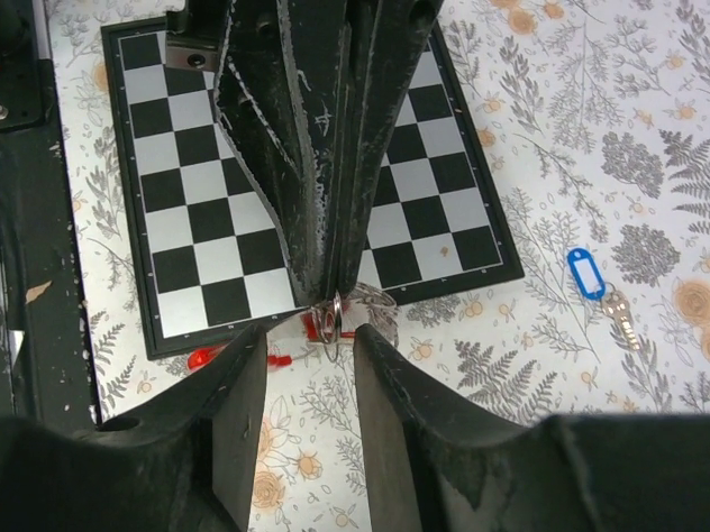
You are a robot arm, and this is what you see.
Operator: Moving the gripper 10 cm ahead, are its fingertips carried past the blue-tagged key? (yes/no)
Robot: No.
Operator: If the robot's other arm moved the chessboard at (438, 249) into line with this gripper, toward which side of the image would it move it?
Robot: Left.
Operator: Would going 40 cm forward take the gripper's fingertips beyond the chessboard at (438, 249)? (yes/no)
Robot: Yes.
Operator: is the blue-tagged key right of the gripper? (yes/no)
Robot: Yes.
